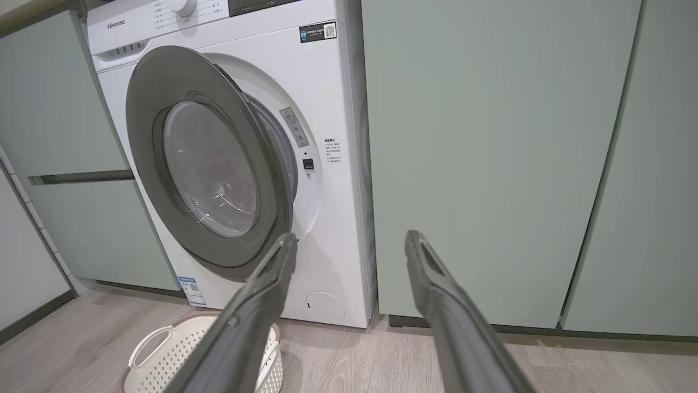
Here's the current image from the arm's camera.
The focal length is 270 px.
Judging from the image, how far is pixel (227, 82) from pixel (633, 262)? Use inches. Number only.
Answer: 33.5
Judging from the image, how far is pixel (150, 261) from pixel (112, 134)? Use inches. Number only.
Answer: 16.5
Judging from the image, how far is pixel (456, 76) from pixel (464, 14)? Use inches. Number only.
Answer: 3.8
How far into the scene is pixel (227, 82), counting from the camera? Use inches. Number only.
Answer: 17.1
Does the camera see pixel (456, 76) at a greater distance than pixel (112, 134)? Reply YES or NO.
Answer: NO
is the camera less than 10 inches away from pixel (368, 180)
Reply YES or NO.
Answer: NO
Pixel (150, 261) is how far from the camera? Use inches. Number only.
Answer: 33.8
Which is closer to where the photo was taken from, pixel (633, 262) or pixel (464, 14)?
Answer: pixel (464, 14)
